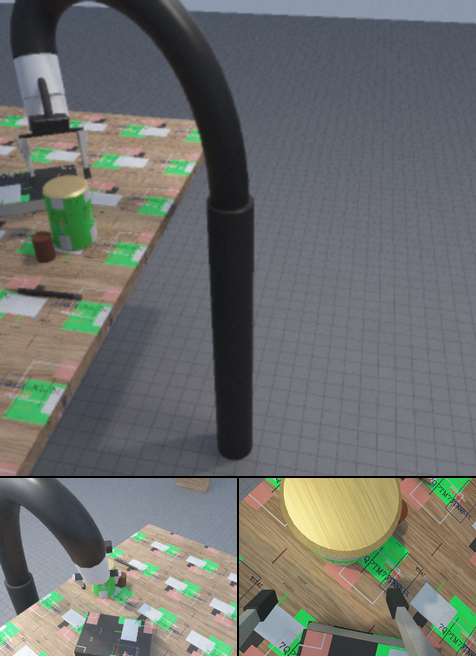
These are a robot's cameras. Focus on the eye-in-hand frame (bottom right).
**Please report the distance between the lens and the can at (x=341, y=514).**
77 mm.

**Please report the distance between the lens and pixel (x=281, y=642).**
173 mm.

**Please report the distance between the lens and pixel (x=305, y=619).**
177 mm.

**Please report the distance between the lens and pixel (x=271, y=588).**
173 mm.

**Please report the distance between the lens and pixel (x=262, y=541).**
173 mm.

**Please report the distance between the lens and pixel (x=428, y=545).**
202 mm.

